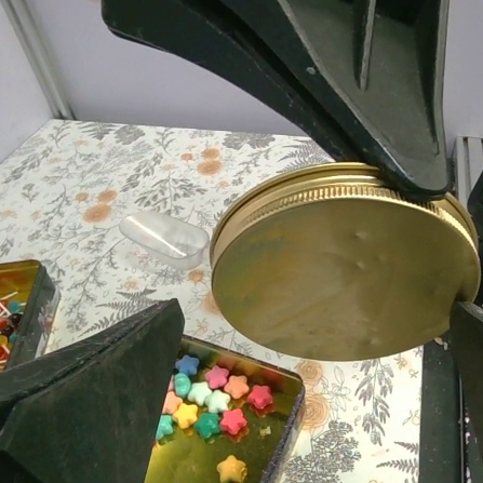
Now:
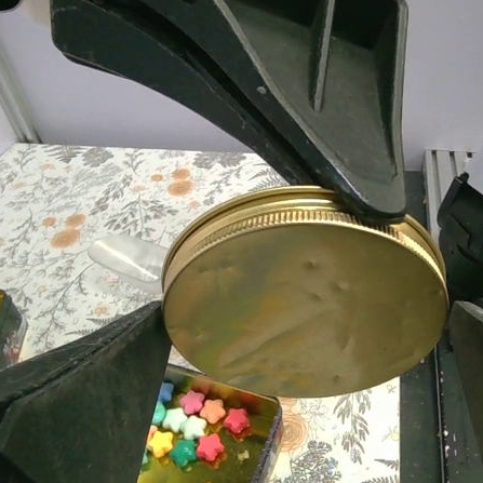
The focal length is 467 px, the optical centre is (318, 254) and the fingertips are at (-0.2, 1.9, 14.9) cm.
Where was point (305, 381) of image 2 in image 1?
[338, 346]
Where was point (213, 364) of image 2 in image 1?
[253, 328]
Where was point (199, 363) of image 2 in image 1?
[240, 327]
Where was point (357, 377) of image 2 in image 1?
[387, 343]
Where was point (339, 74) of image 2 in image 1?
[382, 52]
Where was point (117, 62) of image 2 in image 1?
[164, 39]
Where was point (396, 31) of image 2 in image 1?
[437, 7]
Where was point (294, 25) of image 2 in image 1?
[336, 1]
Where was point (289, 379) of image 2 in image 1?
[323, 344]
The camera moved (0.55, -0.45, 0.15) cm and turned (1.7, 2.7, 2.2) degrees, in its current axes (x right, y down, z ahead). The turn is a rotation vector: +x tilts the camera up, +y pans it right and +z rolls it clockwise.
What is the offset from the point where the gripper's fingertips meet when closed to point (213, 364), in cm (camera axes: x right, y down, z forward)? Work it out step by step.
Same point in image 1: (253, 328)
Lens distortion: small
Corrected for the turn = (253, 328) rotated by (-1.7, -2.7, -2.2) degrees = (233, 346)
Parallax in x = 233 - 213 = 20 px
Pixels from centre = 233 - 318 = -85 px
Depth = (focal length * move right - pixels from centre * move ahead) / parallax = (467 * 0.55 - (-85) * 0.15) / 20 = (256.85 - (-12.75)) / 20 = 269.6 / 20 = 13.5 cm
Right of the camera = (x - centre x) * depth / focal length = (213 - 318) * 13.5 / 467 = -3.0 cm
Down from the camera = (y - centre y) * depth / focal length = (364 - 254) * 13.5 / 467 = 3.2 cm
From the fingertips = (right, down, depth) - fingertips = (-3.0, 3.2, 13.5) - (-0.2, 1.9, 14.9) = (-2.8, 1.3, -1.4) cm
Between the fingers? maybe
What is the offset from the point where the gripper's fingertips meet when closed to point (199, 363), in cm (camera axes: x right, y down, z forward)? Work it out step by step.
Same point in image 1: (240, 327)
Lens distortion: small
Corrected for the turn = (240, 327) rotated by (-1.7, -2.7, -2.2) degrees = (220, 345)
Parallax in x = 220 - 199 = 21 px
Pixels from centre = 220 - 318 = -98 px
Depth = (focal length * move right - pixels from centre * move ahead) / parallax = (467 * 0.55 - (-98) * 0.15) / 21 = (256.85 - (-14.7)) / 21 = 271.55 / 21 = 12.9 cm
Right of the camera = (x - centre x) * depth / focal length = (199 - 318) * 12.9 / 467 = -3.3 cm
Down from the camera = (y - centre y) * depth / focal length = (363 - 254) * 12.9 / 467 = 3.0 cm
From the fingertips = (right, down, depth) - fingertips = (-3.3, 3.0, 12.9) - (-0.2, 1.9, 14.9) = (-3.1, 1.1, -2.0) cm
Between the fingers? maybe
